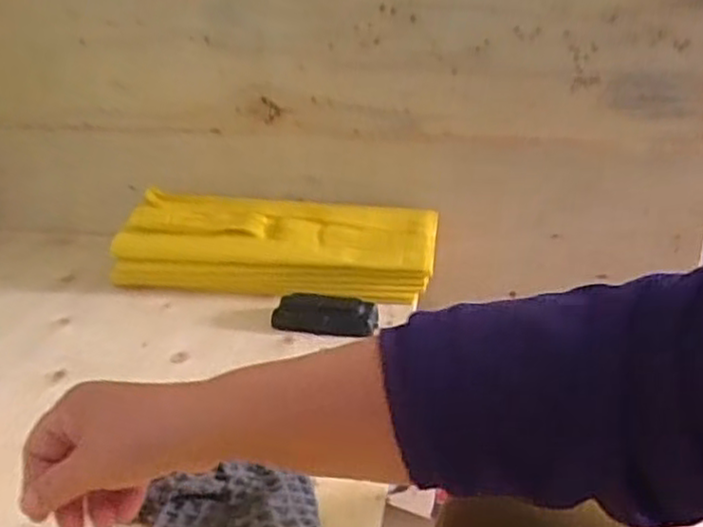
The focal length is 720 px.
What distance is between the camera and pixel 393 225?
89.3 centimetres

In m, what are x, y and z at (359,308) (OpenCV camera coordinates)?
(0.008, 0.048, 0.774)

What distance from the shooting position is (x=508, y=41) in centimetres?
89.3

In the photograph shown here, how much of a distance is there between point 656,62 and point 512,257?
0.30 meters

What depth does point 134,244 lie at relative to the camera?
84.9 centimetres

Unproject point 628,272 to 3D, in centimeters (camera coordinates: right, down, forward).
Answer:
(36.1, 1.2, 93.2)

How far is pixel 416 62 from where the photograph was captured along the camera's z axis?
2.951ft

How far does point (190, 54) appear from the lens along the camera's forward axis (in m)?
0.94

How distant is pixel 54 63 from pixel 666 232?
0.83 m

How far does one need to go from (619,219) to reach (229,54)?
548 mm

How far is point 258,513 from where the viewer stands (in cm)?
51.1

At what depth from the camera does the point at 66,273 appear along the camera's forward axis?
95.1cm

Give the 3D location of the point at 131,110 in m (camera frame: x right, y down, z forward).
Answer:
(-0.295, -0.206, 0.976)

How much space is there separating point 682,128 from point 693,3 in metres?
0.15

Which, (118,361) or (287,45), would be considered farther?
(287,45)

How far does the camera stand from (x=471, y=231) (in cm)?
95.0

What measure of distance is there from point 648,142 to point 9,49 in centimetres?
83.6

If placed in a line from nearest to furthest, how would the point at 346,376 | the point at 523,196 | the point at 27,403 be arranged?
the point at 346,376
the point at 27,403
the point at 523,196

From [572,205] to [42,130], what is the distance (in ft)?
2.35

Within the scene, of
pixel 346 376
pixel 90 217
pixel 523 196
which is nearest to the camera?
pixel 346 376

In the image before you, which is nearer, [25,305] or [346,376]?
[346,376]

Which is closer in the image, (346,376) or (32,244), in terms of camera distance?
(346,376)

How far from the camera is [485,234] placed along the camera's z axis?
947mm
